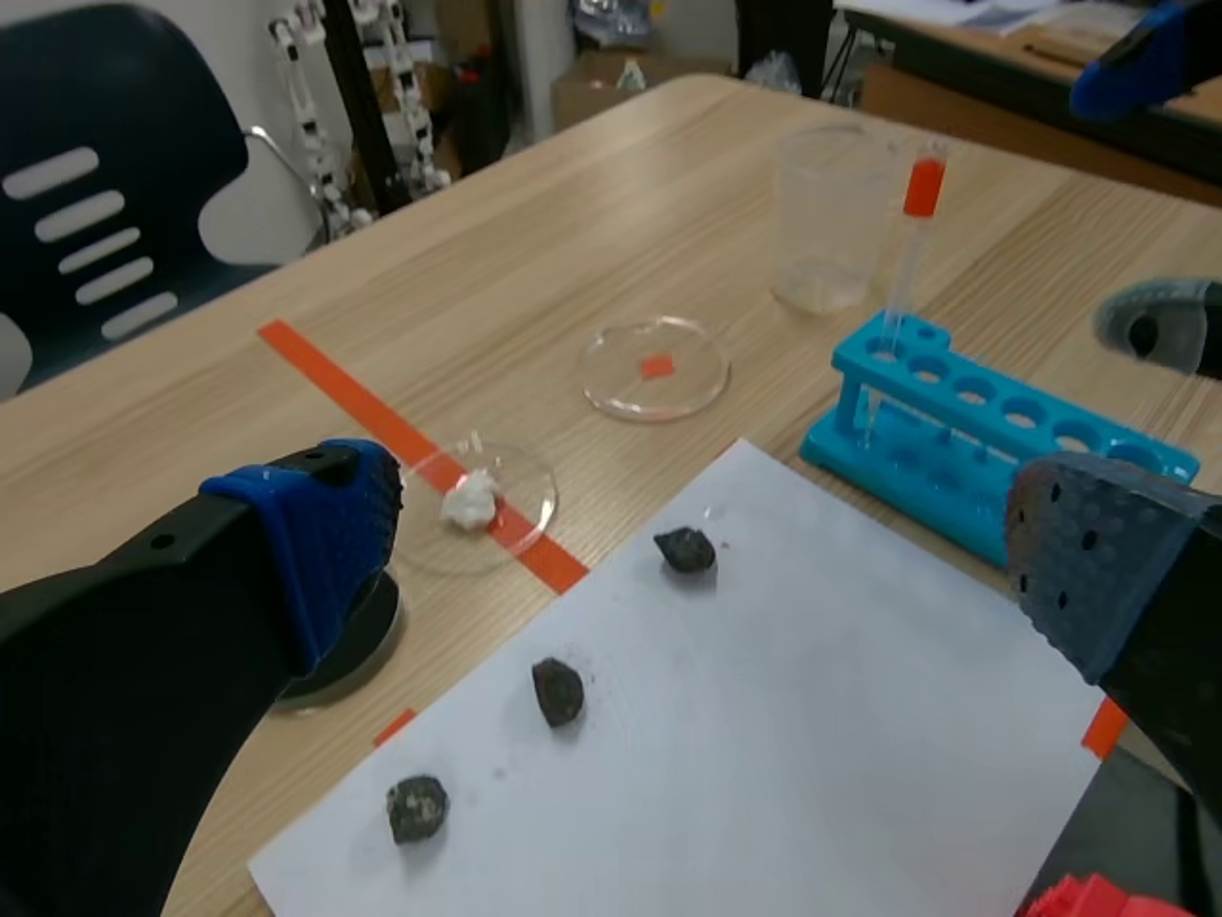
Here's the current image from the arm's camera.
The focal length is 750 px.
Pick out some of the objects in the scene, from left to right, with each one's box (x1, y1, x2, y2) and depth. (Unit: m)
- dark blue chair: [0, 4, 273, 390], 0.902 m
- white paper sheet: [250, 443, 1100, 917], 0.308 m
- black round object: [277, 571, 403, 711], 0.330 m
- dark rock: [386, 776, 449, 844], 0.269 m
- white crumpled lump: [439, 468, 500, 531], 0.377 m
- dark rock: [533, 657, 584, 728], 0.298 m
- cardboard box: [552, 52, 731, 130], 2.082 m
- red plastic object: [640, 353, 676, 380], 0.459 m
- dark rock: [653, 527, 716, 575], 0.344 m
- clear plastic beaker: [771, 122, 905, 313], 0.417 m
- blue test tube rack: [800, 313, 1199, 565], 0.390 m
- red plastic object: [903, 159, 945, 218], 0.297 m

